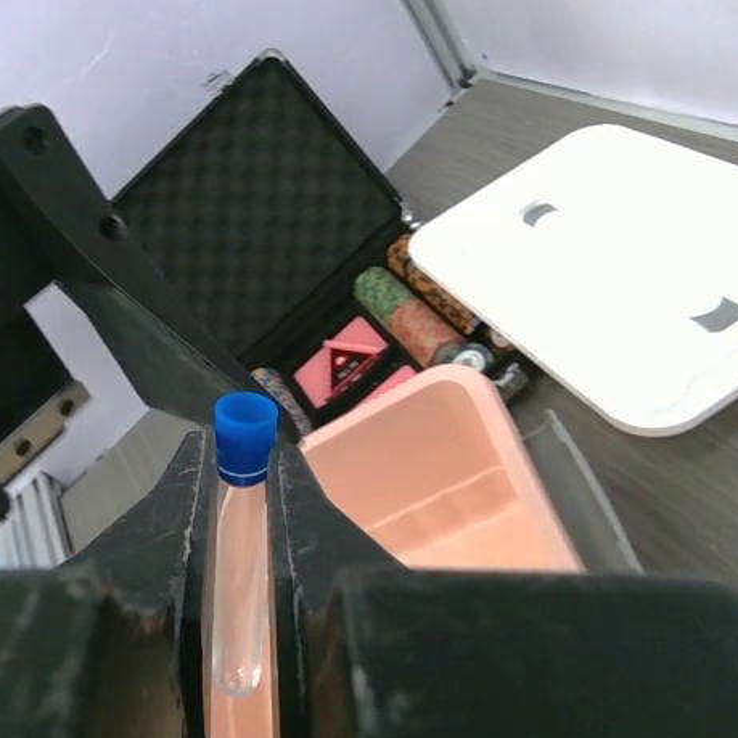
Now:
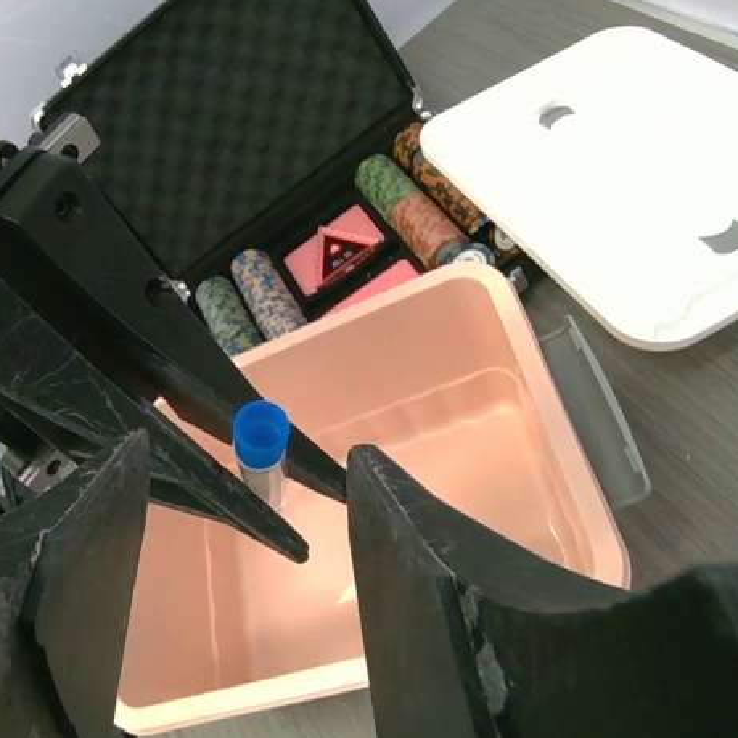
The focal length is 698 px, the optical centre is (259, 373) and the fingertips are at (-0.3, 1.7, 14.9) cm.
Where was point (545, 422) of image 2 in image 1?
[532, 520]
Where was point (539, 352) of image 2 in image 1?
[522, 449]
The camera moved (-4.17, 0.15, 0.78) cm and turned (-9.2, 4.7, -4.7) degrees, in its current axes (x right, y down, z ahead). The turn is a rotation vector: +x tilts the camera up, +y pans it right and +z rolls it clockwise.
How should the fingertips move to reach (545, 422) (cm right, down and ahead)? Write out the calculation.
In image 1: (532, 520)
Lens distortion: small
Without the rotation = (532, 520) rotated by (9.2, -4.7, 4.7) degrees = (455, 422)
Parallax in x = 455 - 545 = -90 px
Pixels from centre = 455 - 259 = 196 px
Depth = (focal length * move right - pixels from centre * move ahead) / parallax = (698 * (-4.17) - 196 * 0.78) / (-90) = (-2910.66 - 152.88) / (-90) = -3063.54 / (-90) = 34.0 cm
Right of the camera = (x - centre x) * depth / focal length = (545 - 259) * 34.0 / 698 = 13.9 cm
Down from the camera = (y - centre y) * depth / focal length = (422 - 373) * 34.0 / 698 = 2.4 cm
Offset = (right, down, depth) - fingertips = (13.9, 2.4, 34.0) - (-0.3, 1.7, 14.9) = (14.2, 0.7, 19.1) cm
Is that point where the fingertips would close? no
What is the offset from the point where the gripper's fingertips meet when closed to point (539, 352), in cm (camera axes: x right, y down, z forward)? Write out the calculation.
In image 1: (522, 449)
Lens distortion: small
Without the rotation = (522, 449) rotated by (9.2, -4.7, 4.7) degrees = (455, 354)
Parallax in x = 455 - 539 = -84 px
Pixels from centre = 455 - 259 = 196 px
Depth = (focal length * move right - pixels from centre * move ahead) / parallax = (698 * (-4.17) - 196 * 0.78) / (-84) = (-2910.66 - 152.88) / (-84) = -3063.54 / (-84) = 36.5 cm
Right of the camera = (x - centre x) * depth / focal length = (539 - 259) * 36.5 / 698 = 14.6 cm
Down from the camera = (y - centre y) * depth / focal length = (352 - 373) * 36.5 / 698 = -1.1 cm
Offset = (right, down, depth) - fingertips = (14.6, -1.1, 36.5) - (-0.3, 1.7, 14.9) = (14.9, -2.8, 21.6) cm
Is that point where the fingertips would close? no
